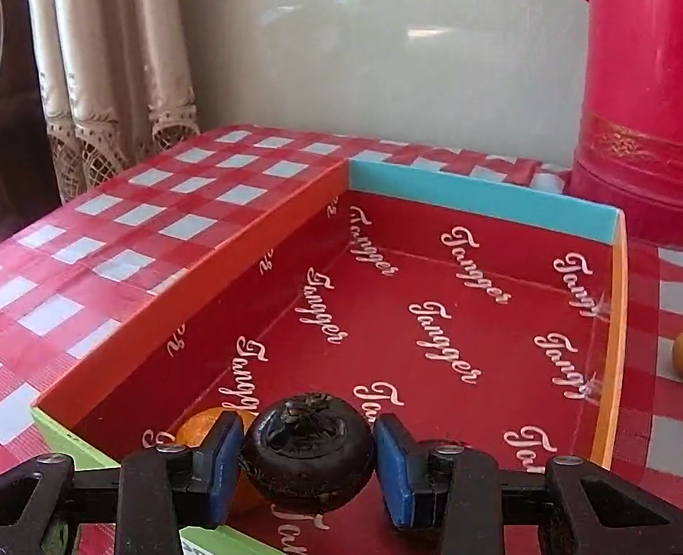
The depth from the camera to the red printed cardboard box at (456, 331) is 0.266m.
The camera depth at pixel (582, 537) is 0.067m.
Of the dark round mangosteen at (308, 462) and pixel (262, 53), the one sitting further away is pixel (262, 53).
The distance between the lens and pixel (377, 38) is 0.526m.
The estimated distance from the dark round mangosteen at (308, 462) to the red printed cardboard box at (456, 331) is 0.162m.
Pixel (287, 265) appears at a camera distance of 0.283m.
